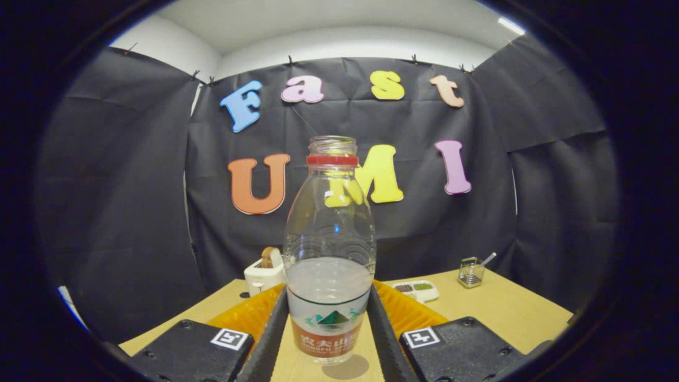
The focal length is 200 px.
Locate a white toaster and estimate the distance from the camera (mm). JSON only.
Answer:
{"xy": [264, 272], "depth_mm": 517}

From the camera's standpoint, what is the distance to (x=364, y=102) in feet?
3.135

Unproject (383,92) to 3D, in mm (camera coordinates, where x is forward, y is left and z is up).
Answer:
(973, -248, 629)

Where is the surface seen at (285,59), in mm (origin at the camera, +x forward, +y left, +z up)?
(1042, 336, 1040)

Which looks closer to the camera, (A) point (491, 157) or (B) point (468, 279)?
(B) point (468, 279)

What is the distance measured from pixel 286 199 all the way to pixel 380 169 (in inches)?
17.64

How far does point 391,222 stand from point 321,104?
2.451ft

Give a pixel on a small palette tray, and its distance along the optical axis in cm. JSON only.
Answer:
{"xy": [416, 290], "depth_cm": 58.4}

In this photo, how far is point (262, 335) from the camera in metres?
0.066

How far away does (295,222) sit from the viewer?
105mm

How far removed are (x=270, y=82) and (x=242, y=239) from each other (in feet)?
3.355

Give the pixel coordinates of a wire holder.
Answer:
(471,272)

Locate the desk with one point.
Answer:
(516, 314)

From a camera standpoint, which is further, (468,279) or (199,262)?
(199,262)

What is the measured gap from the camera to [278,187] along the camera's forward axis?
0.860 meters

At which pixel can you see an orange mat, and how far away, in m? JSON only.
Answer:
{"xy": [246, 317], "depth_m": 0.078}

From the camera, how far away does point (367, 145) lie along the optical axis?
917mm

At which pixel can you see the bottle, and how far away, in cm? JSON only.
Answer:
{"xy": [329, 255], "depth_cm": 9.6}

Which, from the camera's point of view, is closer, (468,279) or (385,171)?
(468,279)

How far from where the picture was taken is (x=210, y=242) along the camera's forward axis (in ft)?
2.679

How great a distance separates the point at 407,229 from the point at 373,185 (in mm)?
270

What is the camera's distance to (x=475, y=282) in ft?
1.718

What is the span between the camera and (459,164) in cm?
88.9
